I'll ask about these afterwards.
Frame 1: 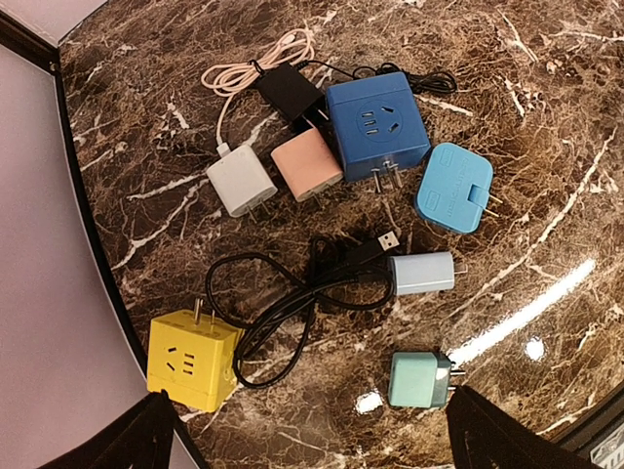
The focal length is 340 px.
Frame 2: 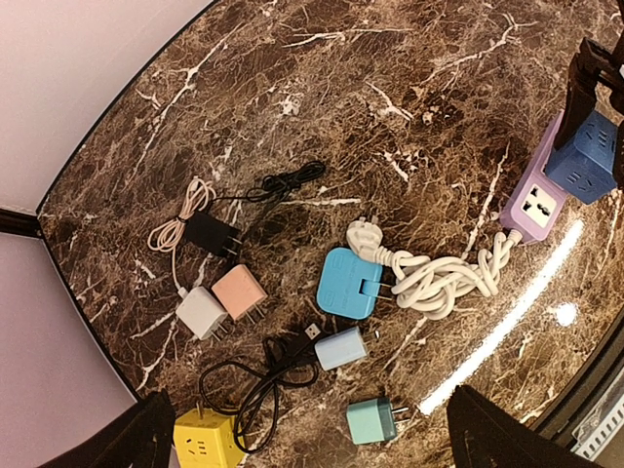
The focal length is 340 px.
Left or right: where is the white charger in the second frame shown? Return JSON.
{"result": "left"}
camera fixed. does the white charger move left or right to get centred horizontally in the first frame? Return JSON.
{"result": "left"}
